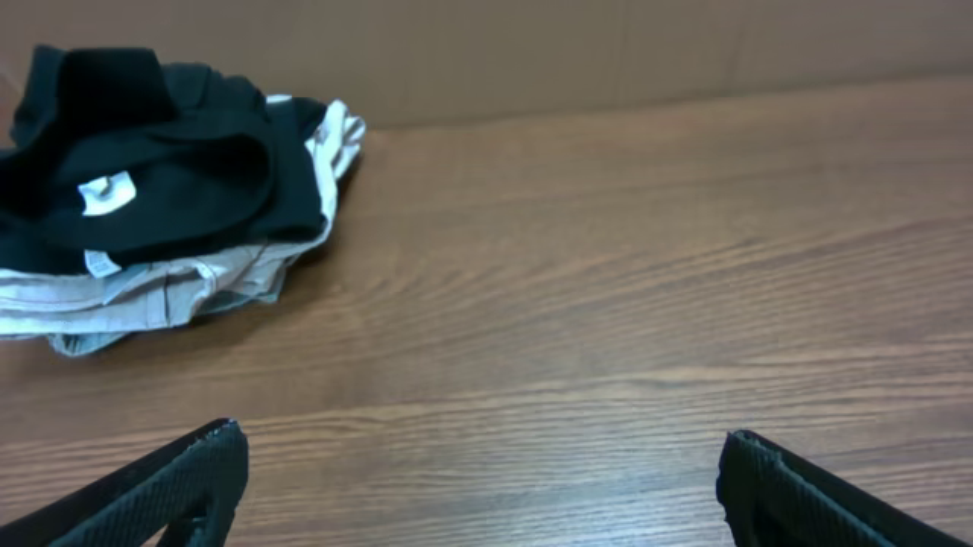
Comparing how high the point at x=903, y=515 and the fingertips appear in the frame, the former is lower.
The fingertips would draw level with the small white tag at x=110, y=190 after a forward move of 22.3 cm.
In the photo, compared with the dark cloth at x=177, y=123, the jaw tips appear lower.
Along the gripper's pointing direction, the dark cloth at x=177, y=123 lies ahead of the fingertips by 28.1 cm.
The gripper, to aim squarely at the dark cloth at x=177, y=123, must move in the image up.
